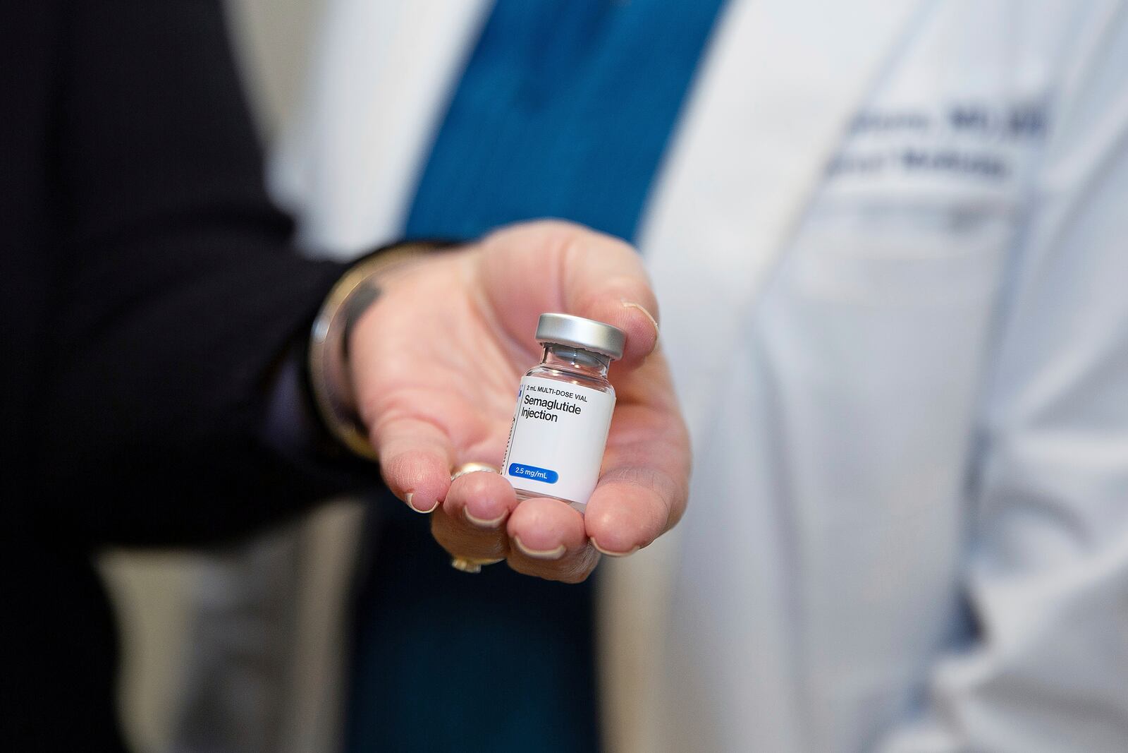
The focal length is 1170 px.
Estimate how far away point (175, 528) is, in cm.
38.3
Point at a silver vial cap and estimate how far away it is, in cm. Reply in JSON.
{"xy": [581, 333], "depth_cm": 25.4}
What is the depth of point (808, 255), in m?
0.364
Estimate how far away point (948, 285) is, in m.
0.357
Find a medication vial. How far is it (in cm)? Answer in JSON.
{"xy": [563, 411], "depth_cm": 25.7}
